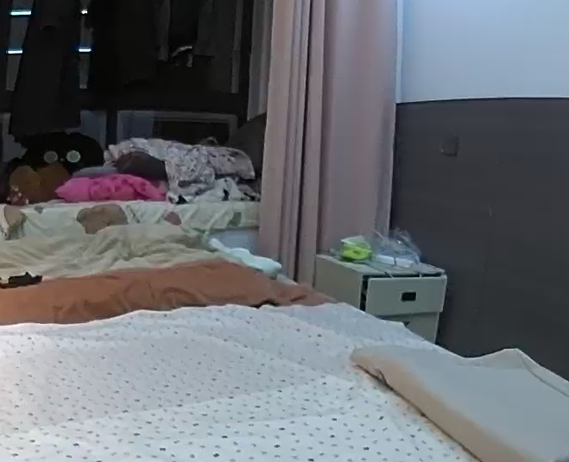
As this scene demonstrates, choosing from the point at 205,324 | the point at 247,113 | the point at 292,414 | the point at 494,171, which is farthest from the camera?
the point at 247,113

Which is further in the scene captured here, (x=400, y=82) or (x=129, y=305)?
(x=400, y=82)

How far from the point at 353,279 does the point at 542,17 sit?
4.301 ft

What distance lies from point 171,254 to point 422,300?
1088 millimetres

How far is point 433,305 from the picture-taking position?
2.15m

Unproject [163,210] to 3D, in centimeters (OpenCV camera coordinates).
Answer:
(-49.7, -9.6, 217.1)

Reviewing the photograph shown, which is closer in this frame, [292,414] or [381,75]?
[292,414]

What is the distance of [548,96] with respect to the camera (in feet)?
5.80

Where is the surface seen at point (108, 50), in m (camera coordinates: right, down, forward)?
(-0.826, -0.918, 2.396)

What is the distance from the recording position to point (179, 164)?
91.26 inches

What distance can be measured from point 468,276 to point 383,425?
5.050 feet

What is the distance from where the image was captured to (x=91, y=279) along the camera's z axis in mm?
1233

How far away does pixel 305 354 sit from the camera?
1018mm

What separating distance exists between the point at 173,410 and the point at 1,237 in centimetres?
142.9

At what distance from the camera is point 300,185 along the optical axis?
2.28 meters

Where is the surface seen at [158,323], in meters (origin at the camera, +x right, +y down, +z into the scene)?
(-0.280, 0.200, 1.142)

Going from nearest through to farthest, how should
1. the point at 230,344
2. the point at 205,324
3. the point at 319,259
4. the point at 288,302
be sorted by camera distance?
the point at 230,344 < the point at 205,324 < the point at 288,302 < the point at 319,259

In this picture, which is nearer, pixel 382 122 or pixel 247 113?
pixel 382 122

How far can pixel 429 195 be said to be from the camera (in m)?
2.35

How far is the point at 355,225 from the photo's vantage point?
242.2 cm

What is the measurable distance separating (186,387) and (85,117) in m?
2.41

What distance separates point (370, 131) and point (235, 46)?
4.026 ft

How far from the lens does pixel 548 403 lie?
0.74 metres
